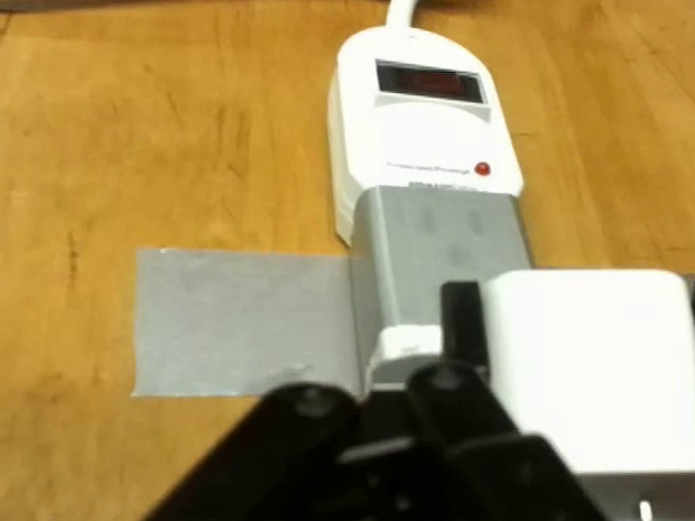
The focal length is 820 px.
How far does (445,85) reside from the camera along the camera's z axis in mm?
242

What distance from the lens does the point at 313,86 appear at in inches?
11.37

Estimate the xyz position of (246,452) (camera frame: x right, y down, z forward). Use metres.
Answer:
(-0.013, 0.024, 0.107)

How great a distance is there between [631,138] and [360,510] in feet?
0.741

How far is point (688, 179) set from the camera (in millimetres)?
288

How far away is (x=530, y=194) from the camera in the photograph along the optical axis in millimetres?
268

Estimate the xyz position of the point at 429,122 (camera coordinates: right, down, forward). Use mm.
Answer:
(24, -39, 234)

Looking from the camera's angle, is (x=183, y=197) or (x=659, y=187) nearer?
(x=183, y=197)

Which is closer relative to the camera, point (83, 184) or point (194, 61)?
point (83, 184)

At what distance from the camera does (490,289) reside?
0.153 metres

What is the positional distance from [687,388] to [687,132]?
7.99 inches

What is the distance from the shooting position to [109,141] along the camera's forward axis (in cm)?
25.3

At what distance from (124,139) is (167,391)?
0.296 feet

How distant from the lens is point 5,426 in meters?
0.186

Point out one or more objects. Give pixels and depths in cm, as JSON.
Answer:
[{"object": "red light", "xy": [483, 167], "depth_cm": 22.6}, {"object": "dark display", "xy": [428, 82], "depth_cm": 24.2}]

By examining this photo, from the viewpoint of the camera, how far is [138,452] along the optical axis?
18.6cm

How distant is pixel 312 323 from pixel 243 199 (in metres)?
0.048

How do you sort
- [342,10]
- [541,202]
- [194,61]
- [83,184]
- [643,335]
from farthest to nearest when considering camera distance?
[342,10], [194,61], [541,202], [83,184], [643,335]
